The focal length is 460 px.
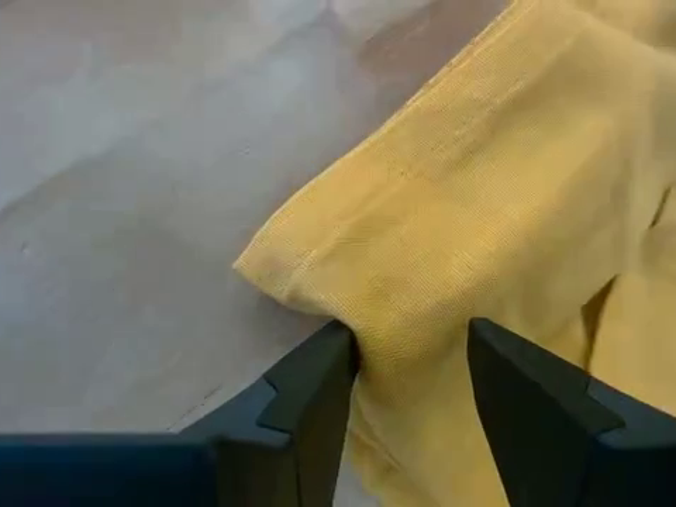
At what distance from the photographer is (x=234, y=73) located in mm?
117

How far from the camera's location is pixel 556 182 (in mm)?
128

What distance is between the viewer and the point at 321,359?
7.9 cm

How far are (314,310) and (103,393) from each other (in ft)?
0.176

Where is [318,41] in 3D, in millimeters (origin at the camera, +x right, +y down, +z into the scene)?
(-5, -58, 126)

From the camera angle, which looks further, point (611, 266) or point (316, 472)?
point (611, 266)

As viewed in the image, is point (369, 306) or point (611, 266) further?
point (611, 266)

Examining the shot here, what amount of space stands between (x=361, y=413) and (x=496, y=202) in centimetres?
6.8

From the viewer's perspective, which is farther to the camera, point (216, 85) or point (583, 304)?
point (583, 304)

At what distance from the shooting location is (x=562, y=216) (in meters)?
0.131

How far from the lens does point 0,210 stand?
0.326 ft

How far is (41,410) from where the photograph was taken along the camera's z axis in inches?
4.16

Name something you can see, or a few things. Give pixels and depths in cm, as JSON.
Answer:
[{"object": "table", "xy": [79, 183], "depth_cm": 10.5}, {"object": "yellow napkin", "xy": [517, 241], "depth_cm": 12.3}]

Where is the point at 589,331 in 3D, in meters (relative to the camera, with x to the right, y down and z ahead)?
(0.093, 0.029, 0.163)

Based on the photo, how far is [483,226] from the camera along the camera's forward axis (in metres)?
0.120

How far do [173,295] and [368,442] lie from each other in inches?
2.76

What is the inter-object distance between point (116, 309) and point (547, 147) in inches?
4.85

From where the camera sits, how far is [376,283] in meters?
0.110
